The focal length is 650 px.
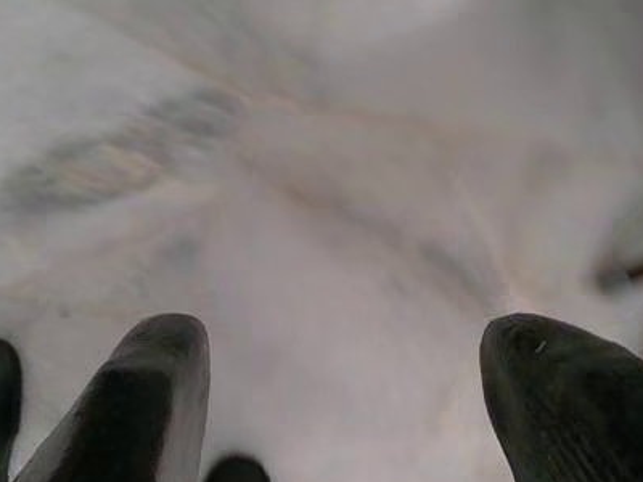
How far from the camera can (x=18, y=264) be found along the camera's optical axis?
2.102 feet

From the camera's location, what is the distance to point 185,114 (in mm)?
684

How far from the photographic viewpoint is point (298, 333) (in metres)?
0.67

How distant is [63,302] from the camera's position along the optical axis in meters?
0.64

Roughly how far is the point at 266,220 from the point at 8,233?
0.27 metres

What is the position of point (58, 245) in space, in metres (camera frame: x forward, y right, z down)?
(0.647, -0.270, 0.003)

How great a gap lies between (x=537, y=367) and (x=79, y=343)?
0.62 m

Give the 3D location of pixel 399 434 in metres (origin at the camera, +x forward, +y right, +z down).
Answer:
(0.662, 0.079, 0.197)

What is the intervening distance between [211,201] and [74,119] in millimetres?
168

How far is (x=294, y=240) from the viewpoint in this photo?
68.1cm

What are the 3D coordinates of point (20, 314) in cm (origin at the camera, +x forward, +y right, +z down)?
(63.4, -30.8, 7.4)

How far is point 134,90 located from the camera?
0.68m

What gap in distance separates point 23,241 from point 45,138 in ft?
0.36

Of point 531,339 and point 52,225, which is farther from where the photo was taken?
point 52,225

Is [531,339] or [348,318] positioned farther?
[348,318]

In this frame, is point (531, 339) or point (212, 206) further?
point (212, 206)

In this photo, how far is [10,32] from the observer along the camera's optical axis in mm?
680

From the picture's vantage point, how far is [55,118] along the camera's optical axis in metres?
0.67

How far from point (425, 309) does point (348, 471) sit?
184 mm

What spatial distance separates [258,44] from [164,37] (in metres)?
0.10

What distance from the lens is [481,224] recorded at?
70.5 centimetres
